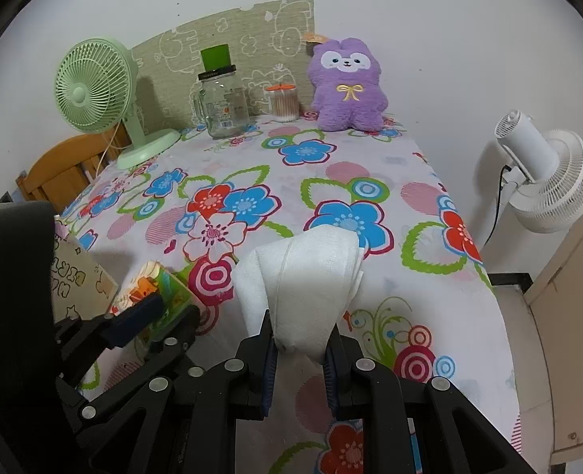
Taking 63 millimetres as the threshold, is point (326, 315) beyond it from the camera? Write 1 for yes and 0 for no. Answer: 1
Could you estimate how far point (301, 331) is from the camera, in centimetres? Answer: 9.4 centimetres
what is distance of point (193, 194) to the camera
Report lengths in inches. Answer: 11.7 inches
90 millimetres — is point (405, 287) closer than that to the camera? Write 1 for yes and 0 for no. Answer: 0
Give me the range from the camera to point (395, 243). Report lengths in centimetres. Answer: 19.9 centimetres
